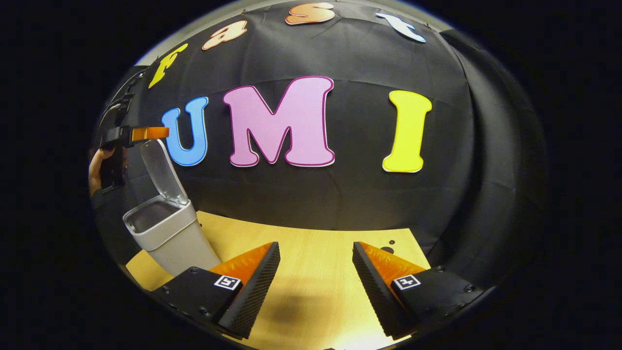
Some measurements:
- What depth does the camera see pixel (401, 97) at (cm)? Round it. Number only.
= 35
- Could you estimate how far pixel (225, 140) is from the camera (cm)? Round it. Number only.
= 46
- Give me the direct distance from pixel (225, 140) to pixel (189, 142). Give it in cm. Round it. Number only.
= 20
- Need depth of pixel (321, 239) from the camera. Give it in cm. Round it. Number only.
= 55
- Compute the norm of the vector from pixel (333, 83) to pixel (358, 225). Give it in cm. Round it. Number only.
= 58
